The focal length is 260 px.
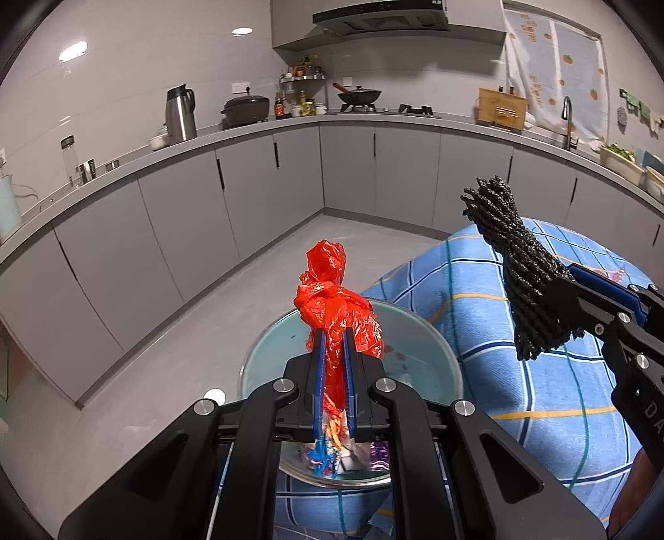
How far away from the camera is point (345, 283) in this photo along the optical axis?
4.247 ft

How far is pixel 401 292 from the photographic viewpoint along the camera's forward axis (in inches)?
16.46

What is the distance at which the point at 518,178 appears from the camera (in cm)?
107.1

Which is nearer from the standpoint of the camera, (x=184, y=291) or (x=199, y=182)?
(x=199, y=182)

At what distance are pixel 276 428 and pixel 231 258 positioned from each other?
4.388ft

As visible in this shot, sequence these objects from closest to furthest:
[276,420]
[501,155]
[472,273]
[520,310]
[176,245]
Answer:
[276,420]
[520,310]
[472,273]
[176,245]
[501,155]

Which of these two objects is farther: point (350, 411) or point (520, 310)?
point (520, 310)

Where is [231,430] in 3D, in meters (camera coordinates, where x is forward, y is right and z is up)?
(0.063, -0.031, -0.048)

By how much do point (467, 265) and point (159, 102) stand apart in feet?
5.717

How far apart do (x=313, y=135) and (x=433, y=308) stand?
1568 millimetres

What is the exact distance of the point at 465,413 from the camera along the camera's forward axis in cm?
6.1

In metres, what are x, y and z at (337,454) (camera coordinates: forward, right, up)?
(0.269, 0.006, -0.231)

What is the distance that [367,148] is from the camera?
1479 mm

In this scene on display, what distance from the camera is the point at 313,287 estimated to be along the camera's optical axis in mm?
152

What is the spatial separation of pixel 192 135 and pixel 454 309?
114.8cm

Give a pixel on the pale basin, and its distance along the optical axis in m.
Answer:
(433, 335), 0.259 m

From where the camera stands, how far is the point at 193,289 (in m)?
1.117

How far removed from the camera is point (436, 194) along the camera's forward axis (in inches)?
55.70
